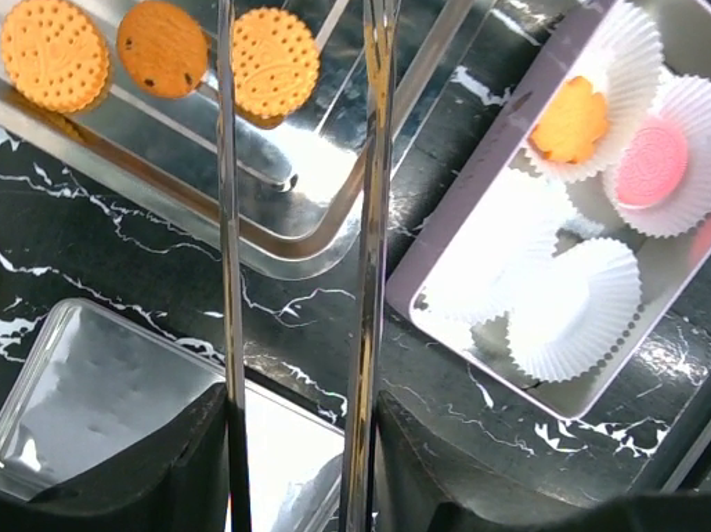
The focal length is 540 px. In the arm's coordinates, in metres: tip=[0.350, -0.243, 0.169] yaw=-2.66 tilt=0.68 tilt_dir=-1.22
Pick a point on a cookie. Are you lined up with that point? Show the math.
Cookie: pixel (162, 42)
Going straight down, the gripper lands at: (279, 312)
Offset right in the image ≈ -0.057 m
Offset up in the image ≈ 0.133 m
Image right, in the arm's axes = (cos(yaw), sin(yaw)) = (cos(-2.66), sin(-2.66)) = (-0.886, -0.463)
Image up, in the arm's axes = (-sin(yaw), cos(yaw)) = (0.463, -0.886)
Move = offset right × image right + offset up × image up = -0.057 × (-0.886, -0.463) + 0.133 × (0.463, -0.886) = (0.112, -0.091) m
Goal = tip + move = (0.350, -0.243) + (0.112, -0.091) = (0.462, -0.334) m
Length of the move = √(0.112² + (-0.091)²) = 0.144 m
Lined up (within 0.02 m)? 0.144 ≥ 0.02, so no
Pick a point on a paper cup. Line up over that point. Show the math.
Paper cup: pixel (567, 324)
Going straight down, the gripper lands at: (279, 312)
Offset right in the image ≈ 0.165 m
Offset up in the image ≈ -0.006 m
Image right, in the arm's axes = (cos(yaw), sin(yaw)) = (cos(-2.66), sin(-2.66)) = (-0.886, -0.463)
Image up, in the arm's axes = (-sin(yaw), cos(yaw)) = (0.463, -0.886)
Move = offset right × image right + offset up × image up = 0.165 × (-0.886, -0.463) + (-0.006) × (0.463, -0.886) = (-0.149, -0.071) m
Goal = tip + move = (0.350, -0.243) + (-0.149, -0.071) = (0.201, -0.314) m
Length of the move = √((-0.149)² + (-0.071)²) = 0.165 m
Lined up to begin with (within 0.02 m)? 0.165 ≥ 0.02, so no
